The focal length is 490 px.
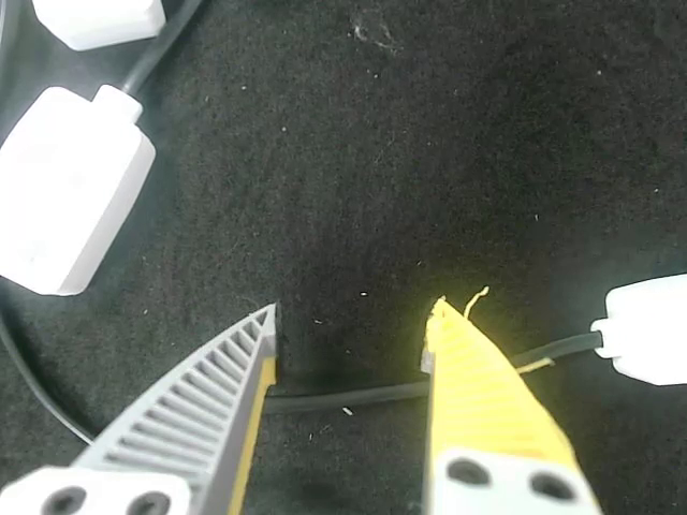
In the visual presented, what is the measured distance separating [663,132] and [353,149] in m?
0.105

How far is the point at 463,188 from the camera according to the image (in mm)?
157

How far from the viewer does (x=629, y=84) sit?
0.164 m

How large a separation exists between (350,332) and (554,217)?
76 millimetres

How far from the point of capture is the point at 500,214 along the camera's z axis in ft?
0.516

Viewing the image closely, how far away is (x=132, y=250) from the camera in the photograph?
0.485 feet

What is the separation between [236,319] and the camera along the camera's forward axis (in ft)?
0.488

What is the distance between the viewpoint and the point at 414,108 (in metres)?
0.158

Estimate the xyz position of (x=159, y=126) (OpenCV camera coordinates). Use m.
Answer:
(-0.053, -0.038, 0.151)

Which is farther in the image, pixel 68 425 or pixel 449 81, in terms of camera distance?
pixel 449 81

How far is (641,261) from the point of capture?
16.0 centimetres

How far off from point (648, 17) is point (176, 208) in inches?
6.72

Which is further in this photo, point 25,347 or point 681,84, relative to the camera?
point 681,84

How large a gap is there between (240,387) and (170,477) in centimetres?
2.7

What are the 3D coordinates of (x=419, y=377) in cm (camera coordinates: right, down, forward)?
(2.8, 3.9, 15.2)

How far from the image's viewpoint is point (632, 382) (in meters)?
0.156

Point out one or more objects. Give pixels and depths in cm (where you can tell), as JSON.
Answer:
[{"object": "white outlet block", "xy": [64, 205], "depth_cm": 12.6}, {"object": "thin black cord", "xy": [344, 395]}]
